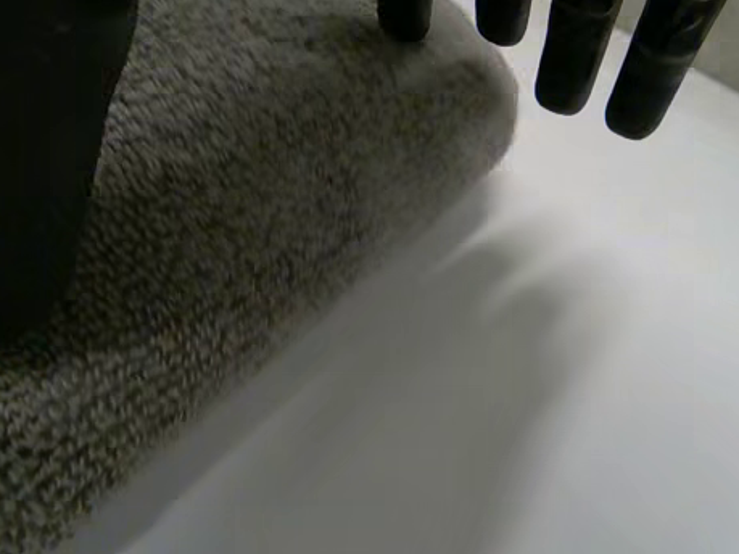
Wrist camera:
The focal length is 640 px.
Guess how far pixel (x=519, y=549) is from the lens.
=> approximately 20.9 cm
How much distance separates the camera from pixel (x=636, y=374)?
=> approximately 26.9 cm
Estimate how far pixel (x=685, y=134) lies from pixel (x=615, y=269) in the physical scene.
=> approximately 18.7 cm
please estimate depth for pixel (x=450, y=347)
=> approximately 26.2 cm
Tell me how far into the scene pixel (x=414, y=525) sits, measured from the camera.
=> approximately 20.7 cm
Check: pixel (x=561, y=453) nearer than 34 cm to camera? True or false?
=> true
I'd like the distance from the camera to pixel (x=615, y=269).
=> approximately 31.5 cm
